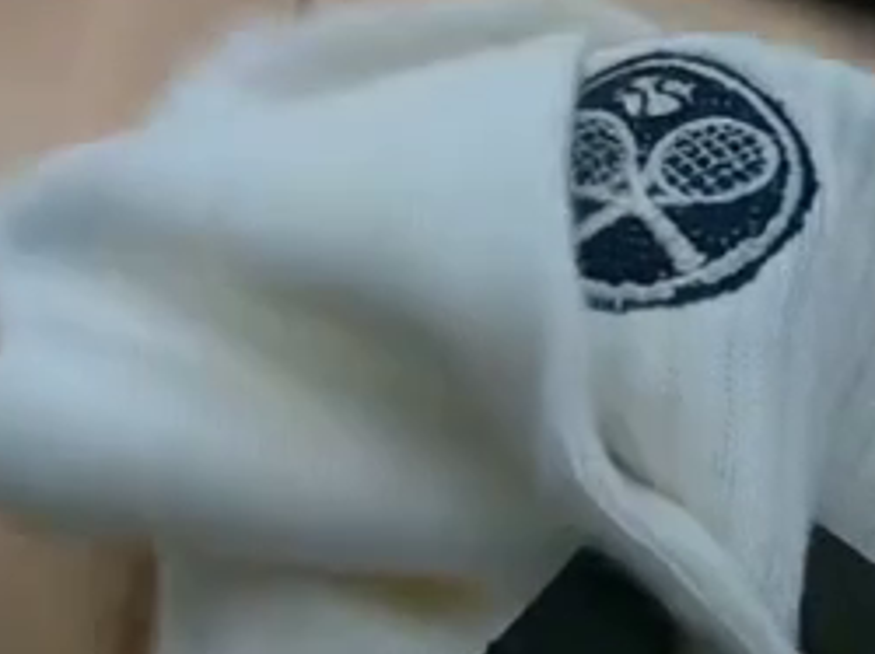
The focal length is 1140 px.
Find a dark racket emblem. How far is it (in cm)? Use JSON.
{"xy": [687, 155], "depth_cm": 10.7}
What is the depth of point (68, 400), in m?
0.118
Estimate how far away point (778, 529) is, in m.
0.087
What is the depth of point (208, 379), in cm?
11.6
